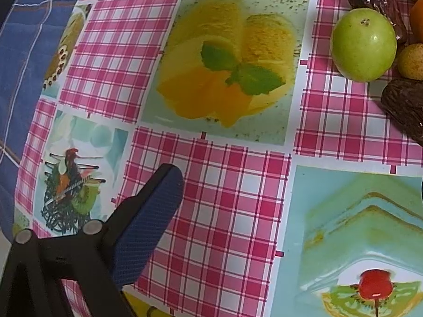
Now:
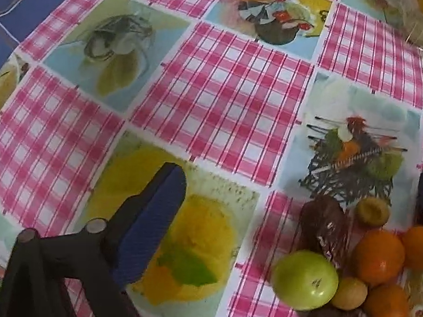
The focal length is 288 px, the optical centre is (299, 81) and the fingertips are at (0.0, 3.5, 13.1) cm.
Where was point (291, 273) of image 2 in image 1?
[340, 28]
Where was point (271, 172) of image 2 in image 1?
out of view
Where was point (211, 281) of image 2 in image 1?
[279, 84]
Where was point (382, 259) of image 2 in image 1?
out of view
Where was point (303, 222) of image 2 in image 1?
out of view
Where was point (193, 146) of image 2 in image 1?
out of view
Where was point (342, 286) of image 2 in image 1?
[406, 50]
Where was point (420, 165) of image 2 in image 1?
out of view
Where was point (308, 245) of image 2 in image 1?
[357, 7]
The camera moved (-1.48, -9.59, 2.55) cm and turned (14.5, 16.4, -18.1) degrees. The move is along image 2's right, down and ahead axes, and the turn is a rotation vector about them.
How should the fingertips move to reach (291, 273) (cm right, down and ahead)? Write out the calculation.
Match in image 1: (340, 28)
Lens distortion: too large to triangulate
Depth ≈ 13.2 cm
Right of the camera ≈ -0.4 cm
Down from the camera ≈ 10.5 cm
Offset = (right, down, depth) − fingertips = (-0.4, 10.5, 13.2) − (0.0, 3.5, 13.1) = (-0.4, 7.0, 0.1) cm
Between the fingers? no
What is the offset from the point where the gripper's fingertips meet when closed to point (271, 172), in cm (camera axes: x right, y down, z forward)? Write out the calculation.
Match in image 1: out of view, so can't triangulate
Depth ≈ 20.8 cm
Right of the camera ≈ -2.1 cm
Down from the camera ≈ 6.8 cm
Offset = (right, down, depth) − fingertips = (-2.1, 6.8, 20.8) − (0.0, 3.5, 13.1) = (-2.1, 3.3, 7.7) cm
Between the fingers? no
